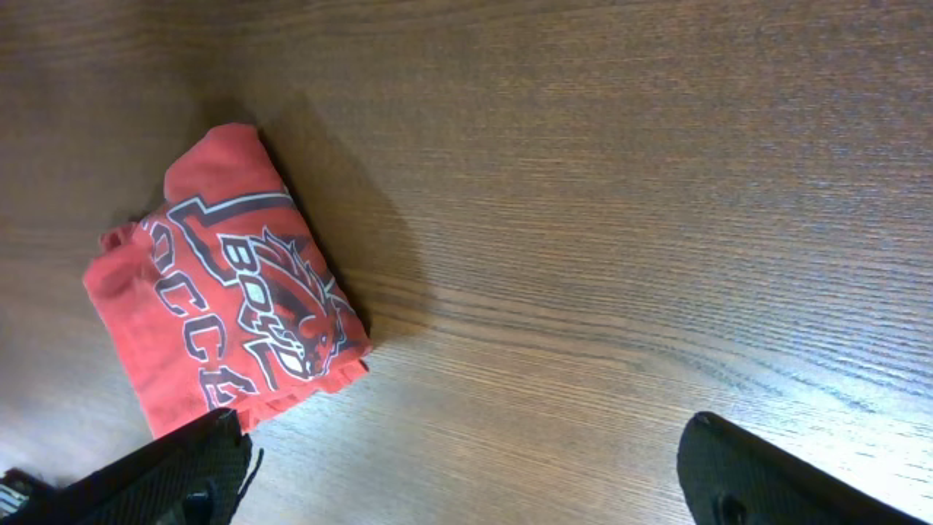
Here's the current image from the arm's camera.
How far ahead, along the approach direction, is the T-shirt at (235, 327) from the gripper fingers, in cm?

17.2

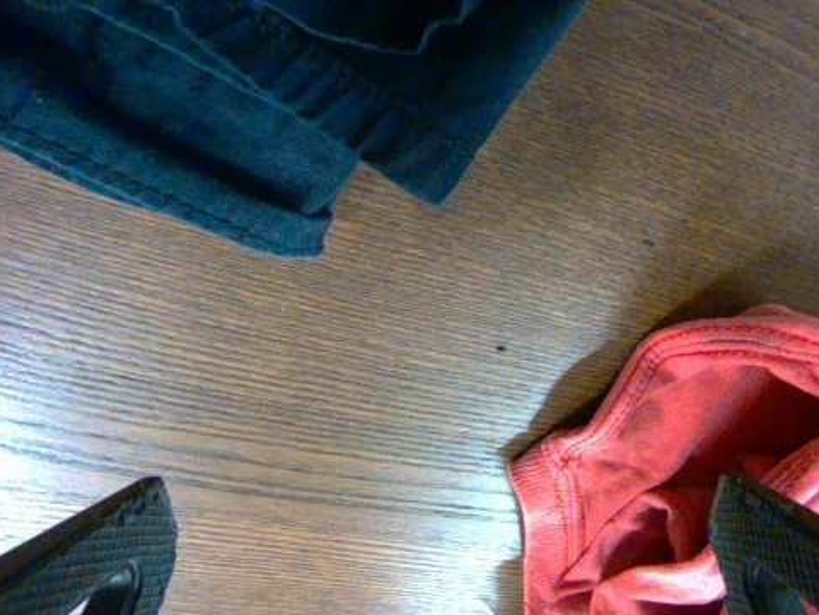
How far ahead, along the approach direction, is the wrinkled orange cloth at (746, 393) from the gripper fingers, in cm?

7.0

